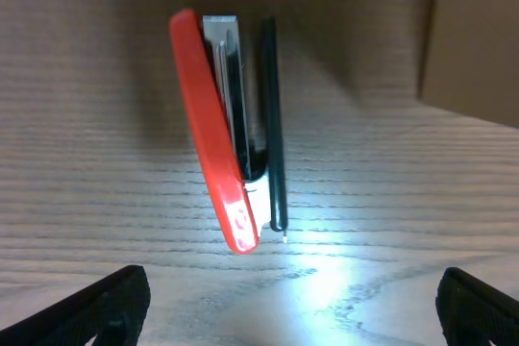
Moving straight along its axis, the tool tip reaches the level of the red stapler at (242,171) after 5.0 centimetres.
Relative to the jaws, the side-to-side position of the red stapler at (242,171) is 2.0 centimetres left.
